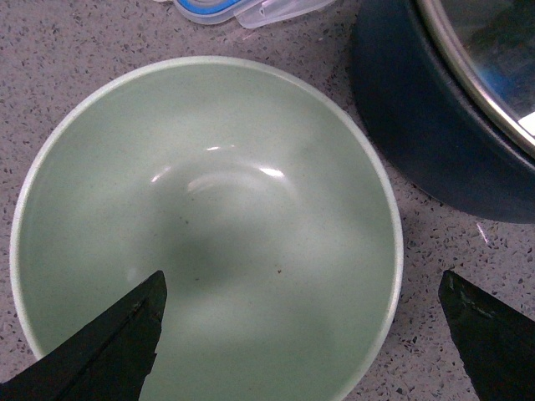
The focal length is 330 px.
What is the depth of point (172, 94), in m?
0.134
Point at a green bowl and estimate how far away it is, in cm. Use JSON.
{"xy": [212, 171], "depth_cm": 16.7}
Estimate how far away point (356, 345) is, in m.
0.114
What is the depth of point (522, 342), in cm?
7.1
